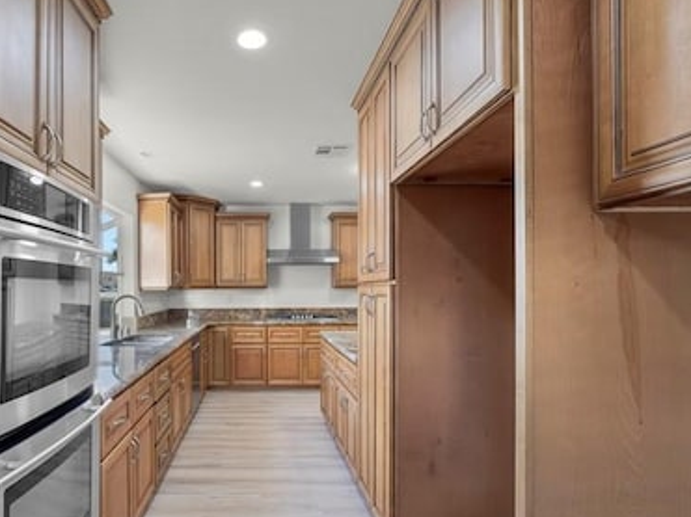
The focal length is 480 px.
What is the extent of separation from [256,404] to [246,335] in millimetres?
1121

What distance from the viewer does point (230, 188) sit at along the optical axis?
19.5ft

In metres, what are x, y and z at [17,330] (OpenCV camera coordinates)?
(-0.87, 0.19, 1.14)

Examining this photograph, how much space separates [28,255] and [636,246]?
1547 millimetres

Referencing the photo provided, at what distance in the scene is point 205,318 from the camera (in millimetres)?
6540

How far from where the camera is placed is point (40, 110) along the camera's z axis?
1366mm

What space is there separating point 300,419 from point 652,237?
4.04 metres

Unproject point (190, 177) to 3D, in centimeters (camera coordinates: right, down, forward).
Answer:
(-176, -90, 529)

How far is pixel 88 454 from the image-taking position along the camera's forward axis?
1599 mm

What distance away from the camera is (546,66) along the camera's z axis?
4.30 feet

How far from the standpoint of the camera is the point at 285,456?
3684 mm

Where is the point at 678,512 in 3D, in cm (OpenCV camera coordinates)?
(78, 62, 128)

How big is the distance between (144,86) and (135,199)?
269cm

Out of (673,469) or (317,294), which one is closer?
(673,469)

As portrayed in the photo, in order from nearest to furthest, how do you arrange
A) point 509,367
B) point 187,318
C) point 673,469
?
point 673,469
point 509,367
point 187,318

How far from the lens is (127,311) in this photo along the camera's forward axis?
4755mm

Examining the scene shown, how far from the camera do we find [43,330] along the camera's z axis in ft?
4.22

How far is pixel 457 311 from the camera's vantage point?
7.78ft

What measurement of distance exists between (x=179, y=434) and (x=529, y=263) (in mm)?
3365

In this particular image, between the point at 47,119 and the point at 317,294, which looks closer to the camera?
the point at 47,119

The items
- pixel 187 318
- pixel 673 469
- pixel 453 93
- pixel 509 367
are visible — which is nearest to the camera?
pixel 673 469

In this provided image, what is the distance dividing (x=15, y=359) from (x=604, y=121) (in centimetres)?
155

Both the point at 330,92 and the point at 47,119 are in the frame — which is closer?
the point at 47,119
